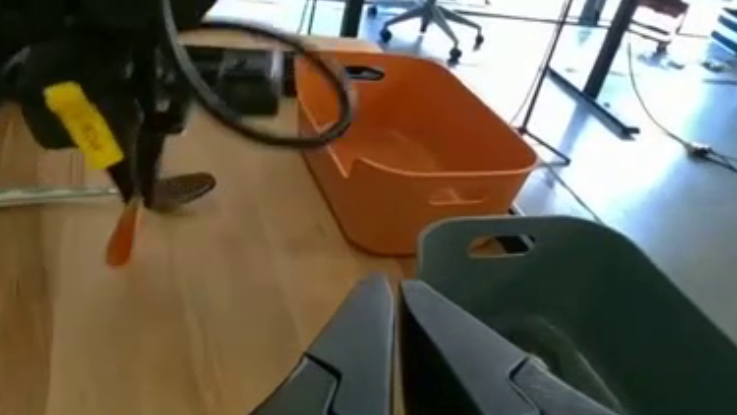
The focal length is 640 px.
**How far is the plain silver spoon located at (x=81, y=197) away from the surface at (x=694, y=185), in cm? Digits only.**
280.1

**Given the surface at (x=431, y=335) and the plain silver spoon located at (x=81, y=197), return the one closer to the camera.**
surface at (x=431, y=335)

**By what amount is the surface at (x=649, y=97) deeper than the surface at (x=140, y=362), in cm? Digits only.**
322.5

**Please estimate how far the surface at (x=140, y=362) lies from the surface at (x=431, y=335). Give it in cm. Digits only.**
29.6

**Is the surface at (x=146, y=142) more remote from the camera than the surface at (x=694, y=185)? Reply YES or NO.**
NO.

**If I drew a straight line from the surface at (x=677, y=134) to the surface at (x=146, y=142), how long would it be, in cm? Digits only.**
327.5

**Judging from the image, how far is the surface at (x=586, y=355) from the surface at (x=649, y=97), in cm? Digits only.**
353.5

